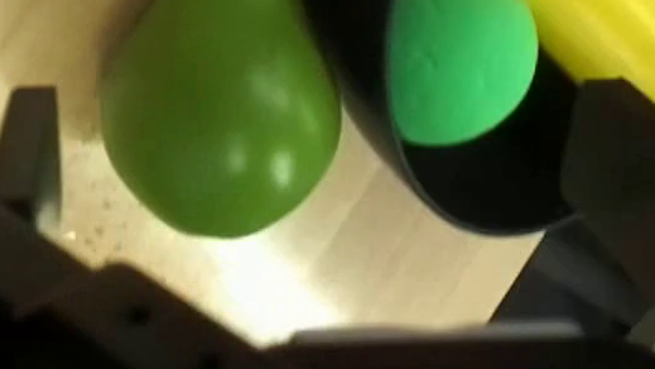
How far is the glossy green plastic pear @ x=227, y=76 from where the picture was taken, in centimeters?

24.1

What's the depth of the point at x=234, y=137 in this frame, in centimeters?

24.2

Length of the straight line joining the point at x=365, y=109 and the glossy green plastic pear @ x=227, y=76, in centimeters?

4.2

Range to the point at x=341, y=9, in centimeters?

25.5

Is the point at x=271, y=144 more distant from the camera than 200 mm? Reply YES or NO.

YES

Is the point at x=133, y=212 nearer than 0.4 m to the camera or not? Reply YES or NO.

YES

